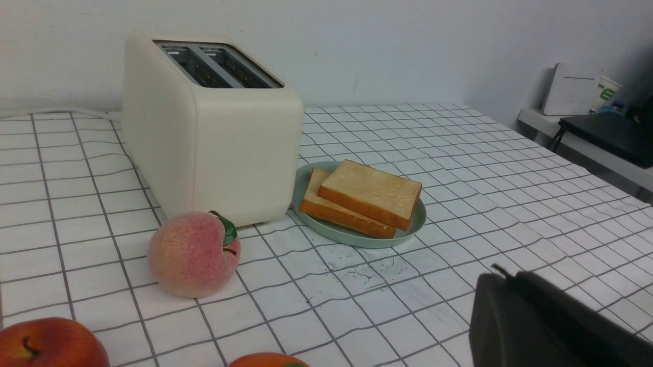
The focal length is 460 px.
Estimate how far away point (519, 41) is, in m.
1.080
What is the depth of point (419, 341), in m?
0.451
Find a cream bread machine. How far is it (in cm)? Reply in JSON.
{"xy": [214, 137], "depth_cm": 42.2}
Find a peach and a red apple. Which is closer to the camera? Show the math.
Peach: pixel (194, 254), depth ~ 38.3 cm
Red apple: pixel (49, 344), depth ~ 26.5 cm
Comparison: 26.5 < 38.3
Closer to the camera: red apple
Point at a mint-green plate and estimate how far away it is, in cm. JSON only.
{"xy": [352, 235], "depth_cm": 55.4}
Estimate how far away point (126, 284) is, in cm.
41.6
